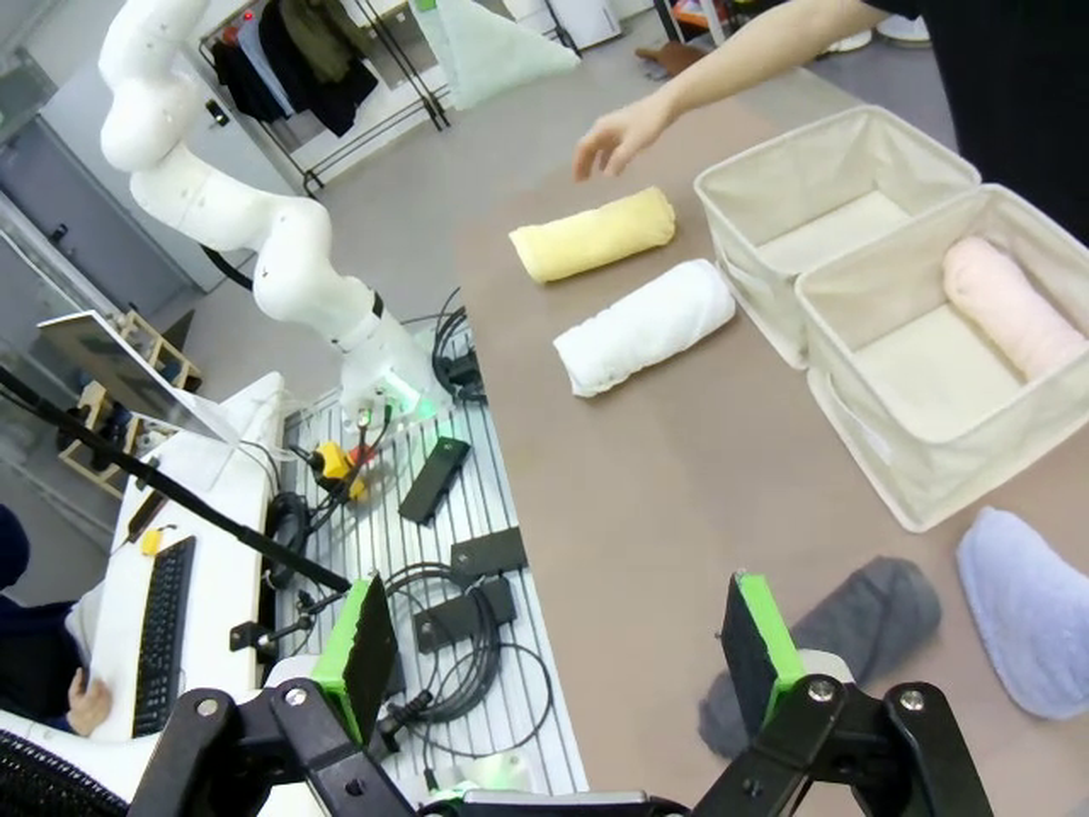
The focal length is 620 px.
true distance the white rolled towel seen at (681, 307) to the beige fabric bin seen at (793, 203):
9.1 inches
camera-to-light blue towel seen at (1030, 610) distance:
12.9 inches
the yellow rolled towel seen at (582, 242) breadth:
3.0 inches
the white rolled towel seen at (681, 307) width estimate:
3.3 inches
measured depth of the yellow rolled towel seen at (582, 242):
32.7 inches
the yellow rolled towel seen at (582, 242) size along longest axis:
8.7 inches
